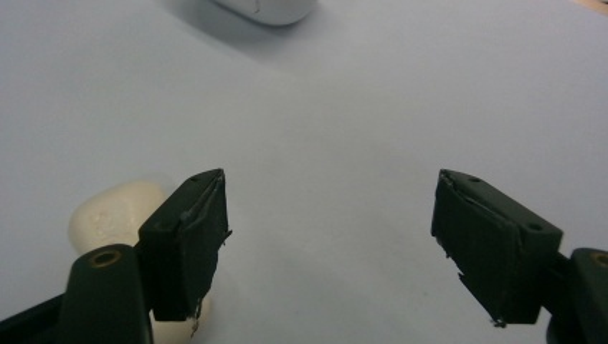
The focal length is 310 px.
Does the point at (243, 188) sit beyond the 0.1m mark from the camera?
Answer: yes
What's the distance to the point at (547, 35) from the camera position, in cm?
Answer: 28.0cm
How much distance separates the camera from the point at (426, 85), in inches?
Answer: 9.7in
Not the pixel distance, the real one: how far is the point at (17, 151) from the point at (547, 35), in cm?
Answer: 43.2cm
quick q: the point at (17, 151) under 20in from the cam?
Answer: yes
